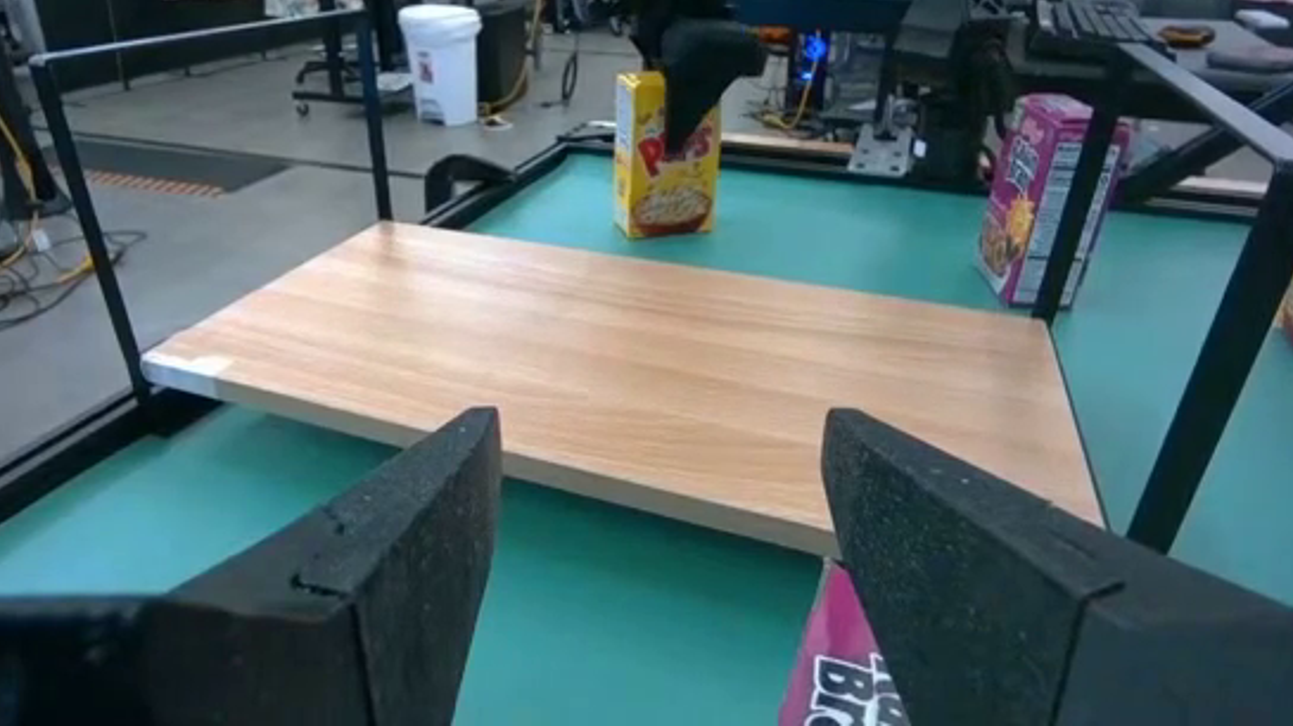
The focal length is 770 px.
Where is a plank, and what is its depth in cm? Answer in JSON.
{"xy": [665, 371], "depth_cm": 34.8}
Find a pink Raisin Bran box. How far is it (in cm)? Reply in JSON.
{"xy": [1049, 122], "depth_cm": 43.5}
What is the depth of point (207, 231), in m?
2.605
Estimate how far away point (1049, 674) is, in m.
0.061
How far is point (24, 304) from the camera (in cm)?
225.8
